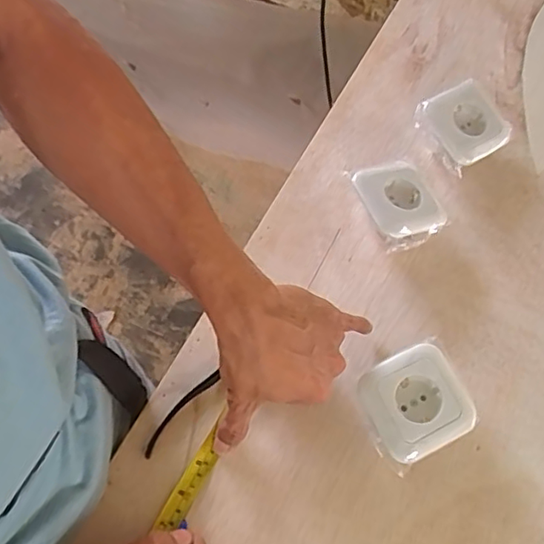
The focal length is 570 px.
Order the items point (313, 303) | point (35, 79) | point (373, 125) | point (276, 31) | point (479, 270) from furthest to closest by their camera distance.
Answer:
point (276, 31) > point (373, 125) > point (479, 270) > point (313, 303) > point (35, 79)

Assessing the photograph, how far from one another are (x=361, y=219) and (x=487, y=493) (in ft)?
0.92

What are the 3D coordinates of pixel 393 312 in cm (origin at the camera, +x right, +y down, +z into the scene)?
(11.6, 3.8, 52.8)

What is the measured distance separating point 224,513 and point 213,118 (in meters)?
1.14

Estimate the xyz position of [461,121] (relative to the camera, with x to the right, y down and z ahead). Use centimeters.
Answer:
(20.2, -16.1, 59.0)

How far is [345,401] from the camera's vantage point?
489mm

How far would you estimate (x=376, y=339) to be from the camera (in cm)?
52.2

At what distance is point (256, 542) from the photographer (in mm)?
446

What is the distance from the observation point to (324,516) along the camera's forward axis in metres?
0.45

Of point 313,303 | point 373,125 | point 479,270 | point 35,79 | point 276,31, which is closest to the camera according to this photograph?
point 35,79

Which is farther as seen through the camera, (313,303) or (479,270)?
(479,270)

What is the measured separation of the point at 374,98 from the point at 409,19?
0.14 metres

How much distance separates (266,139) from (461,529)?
3.718 feet

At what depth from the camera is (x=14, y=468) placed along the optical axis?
34.5cm

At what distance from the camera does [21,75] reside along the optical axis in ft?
1.21

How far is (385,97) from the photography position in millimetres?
645

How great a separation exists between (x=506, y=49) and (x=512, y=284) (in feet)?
1.02

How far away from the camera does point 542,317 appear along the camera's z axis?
0.52 meters

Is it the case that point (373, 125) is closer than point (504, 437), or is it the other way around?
point (504, 437)

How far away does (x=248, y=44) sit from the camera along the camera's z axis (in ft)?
3.59

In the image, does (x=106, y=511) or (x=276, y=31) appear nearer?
(x=106, y=511)

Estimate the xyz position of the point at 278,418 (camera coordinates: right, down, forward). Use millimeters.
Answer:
(7, 125, 490)

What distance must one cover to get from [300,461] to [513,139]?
1.328ft
